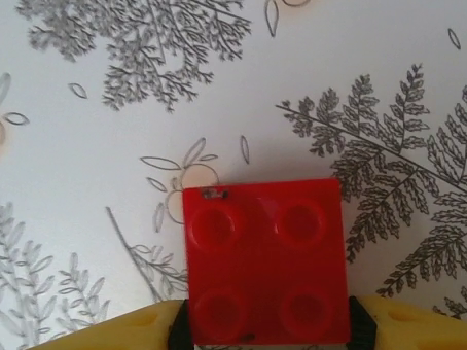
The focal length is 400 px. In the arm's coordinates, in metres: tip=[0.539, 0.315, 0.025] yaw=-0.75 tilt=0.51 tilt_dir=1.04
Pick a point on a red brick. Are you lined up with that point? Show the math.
Red brick: pixel (265, 259)
Spot straight below the gripper: (271, 317)
Gap right in the picture ≈ 0.001 m
Gap up in the picture ≈ 0.016 m
Picture right, in the arm's axes = (cos(yaw), sin(yaw)) = (cos(-0.75), sin(-0.75)) = (0.732, -0.682)
Picture up, in the arm's axes = (-sin(yaw), cos(yaw)) = (0.682, 0.732)
Move = gap right · picture right + gap up · picture up = 0.001 · (0.732, -0.682) + 0.016 · (0.682, 0.732) = (0.012, 0.011) m
New position = tip + move = (0.539, 0.315) + (0.012, 0.011) = (0.551, 0.326) m
Length of the move = √(0.012² + 0.011²) = 0.016 m
Lined up (within 0.02 m)? 0.016 < 0.02, so yes
